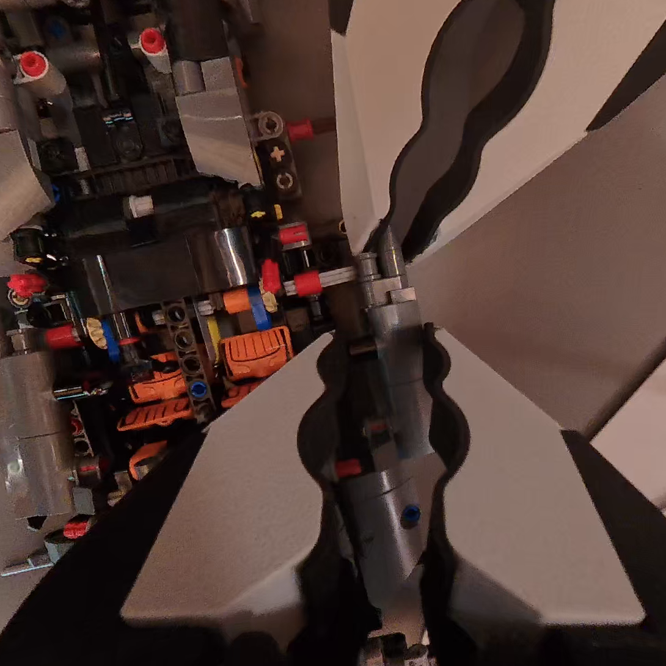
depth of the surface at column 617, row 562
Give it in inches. In this image, the depth of the surface at column 617, row 562 is roughly 2.5 inches.
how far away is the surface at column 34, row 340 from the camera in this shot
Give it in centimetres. The surface at column 34, row 340 appears at a camera distance of 15.8 centimetres.
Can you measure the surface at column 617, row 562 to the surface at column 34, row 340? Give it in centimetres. In the real scene, the surface at column 617, row 562 and the surface at column 34, row 340 are separated by 16.1 centimetres, point to point.
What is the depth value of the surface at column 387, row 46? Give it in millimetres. Seen from the camera, the surface at column 387, row 46 lies at a depth of 111 millimetres.
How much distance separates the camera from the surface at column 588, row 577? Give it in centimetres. From the viewpoint of this photo, the surface at column 588, row 577 is 6.1 centimetres away.
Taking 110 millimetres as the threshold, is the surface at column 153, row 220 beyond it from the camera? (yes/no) yes
